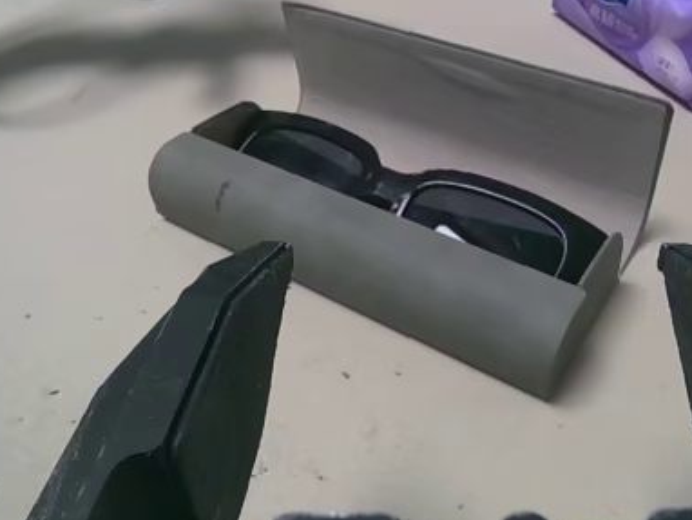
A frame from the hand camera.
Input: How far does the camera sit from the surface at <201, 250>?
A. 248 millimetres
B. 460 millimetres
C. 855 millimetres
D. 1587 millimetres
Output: A
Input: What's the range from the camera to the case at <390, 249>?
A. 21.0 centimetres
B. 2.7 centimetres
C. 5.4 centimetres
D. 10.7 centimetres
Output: A
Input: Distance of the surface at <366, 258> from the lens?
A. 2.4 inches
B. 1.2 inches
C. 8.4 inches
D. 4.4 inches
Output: C
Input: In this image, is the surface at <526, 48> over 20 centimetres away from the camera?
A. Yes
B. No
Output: A
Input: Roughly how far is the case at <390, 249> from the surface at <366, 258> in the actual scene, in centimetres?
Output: 0.8 centimetres
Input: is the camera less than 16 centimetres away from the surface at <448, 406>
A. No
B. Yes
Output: A
